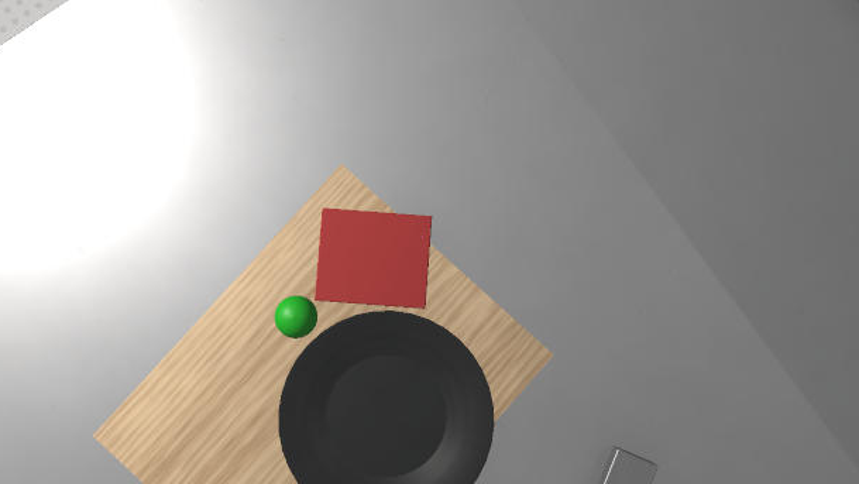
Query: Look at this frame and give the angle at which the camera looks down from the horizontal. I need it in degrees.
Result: 87 degrees
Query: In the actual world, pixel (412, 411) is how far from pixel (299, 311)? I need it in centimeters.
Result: 14 centimeters
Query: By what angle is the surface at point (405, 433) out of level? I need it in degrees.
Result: 0 degrees
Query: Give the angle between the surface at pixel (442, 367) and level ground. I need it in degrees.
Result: 22 degrees
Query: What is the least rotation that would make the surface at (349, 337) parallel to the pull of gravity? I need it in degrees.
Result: 68 degrees
